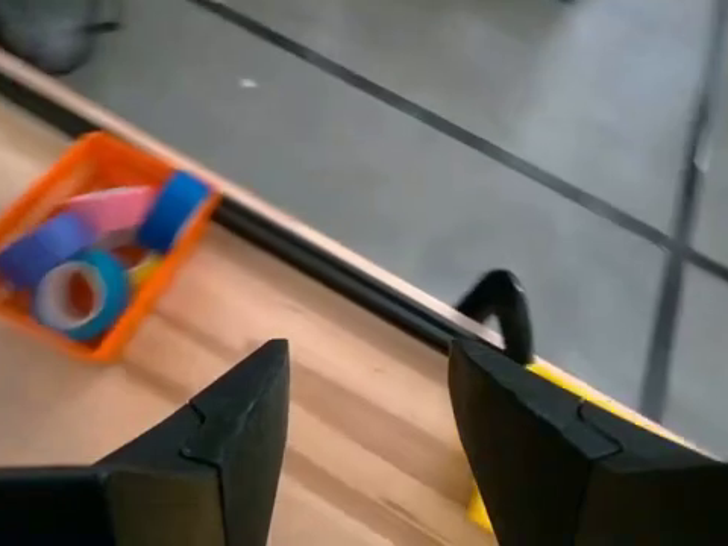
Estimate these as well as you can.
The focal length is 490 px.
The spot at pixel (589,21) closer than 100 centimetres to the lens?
No

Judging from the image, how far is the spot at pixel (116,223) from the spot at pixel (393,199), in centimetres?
approx 132.0 centimetres

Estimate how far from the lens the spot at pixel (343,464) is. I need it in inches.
About 13.3 inches.

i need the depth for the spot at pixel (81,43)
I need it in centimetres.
148.1 centimetres from the camera.

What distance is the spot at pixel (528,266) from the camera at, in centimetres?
Depth: 160.0 centimetres.

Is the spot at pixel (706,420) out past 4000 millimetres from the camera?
No

